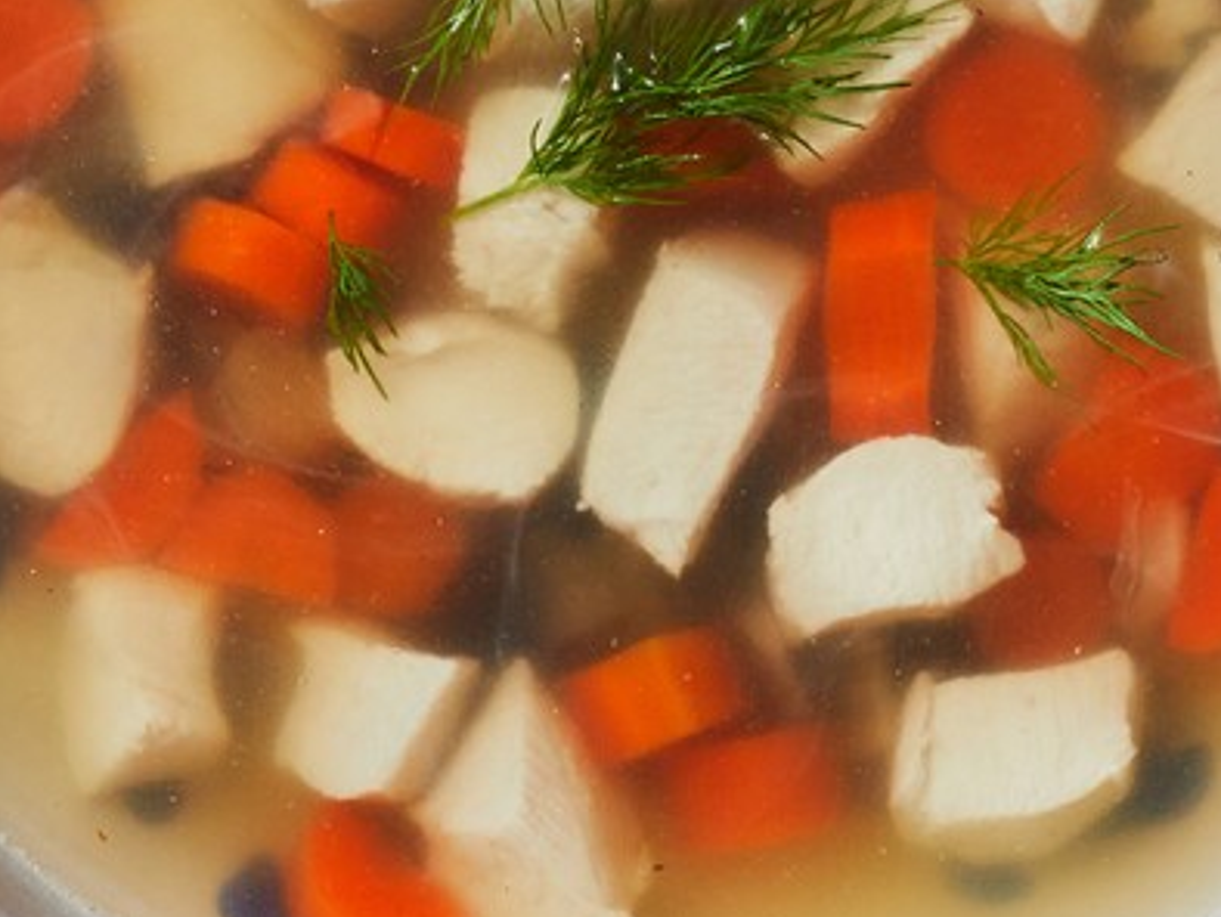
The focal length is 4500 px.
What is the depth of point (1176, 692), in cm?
49.5
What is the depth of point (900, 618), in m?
0.490
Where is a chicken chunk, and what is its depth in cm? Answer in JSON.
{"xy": [689, 388], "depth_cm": 48.9}
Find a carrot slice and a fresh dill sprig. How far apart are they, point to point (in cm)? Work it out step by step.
Carrot slice: at (881, 314), depth ≈ 48.9 cm
Fresh dill sprig: at (717, 75), depth ≈ 48.0 cm
Difference across the image ≈ 3.1 cm
Depth difference = 48.9 − 48.0 = 0.9 cm
Distance = √(difference across the image² + depth difference²) = √(3.1² + 0.9²) = 3.2 cm
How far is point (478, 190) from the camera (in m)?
0.483
